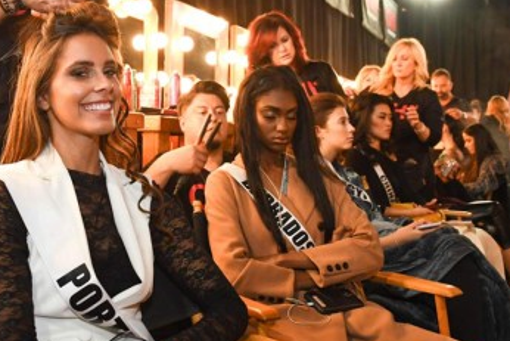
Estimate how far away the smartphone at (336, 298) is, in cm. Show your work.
Edge pixels: (306, 303), (359, 297)
True size across the view: about 14.7 cm
Size in the image = sqrt((359 - 306)^2 + (303 - 297)^2) = 53 px
Focal length: about 600 px
Distance = focal length * true size / size in the image = 600 * 14.7 / 53 = 166.4 cm
